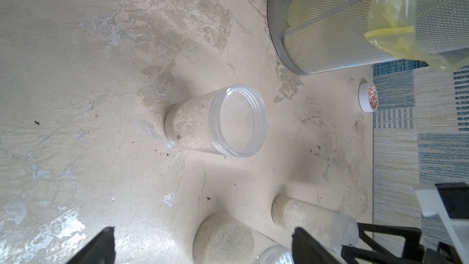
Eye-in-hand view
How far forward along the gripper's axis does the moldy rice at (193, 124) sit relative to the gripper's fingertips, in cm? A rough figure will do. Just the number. 11
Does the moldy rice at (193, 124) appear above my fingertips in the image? yes
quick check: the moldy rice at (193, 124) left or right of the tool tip left
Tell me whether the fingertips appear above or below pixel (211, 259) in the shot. above
